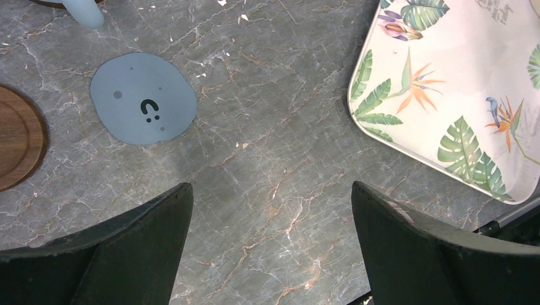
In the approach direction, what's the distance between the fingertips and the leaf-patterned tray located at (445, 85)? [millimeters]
196
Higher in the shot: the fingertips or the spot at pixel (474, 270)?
The fingertips.
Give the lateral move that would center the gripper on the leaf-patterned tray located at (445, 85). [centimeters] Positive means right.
21.4
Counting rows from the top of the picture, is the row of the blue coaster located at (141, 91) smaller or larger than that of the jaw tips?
Smaller.
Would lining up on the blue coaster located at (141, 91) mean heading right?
No.
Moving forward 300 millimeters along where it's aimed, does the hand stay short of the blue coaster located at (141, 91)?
No.
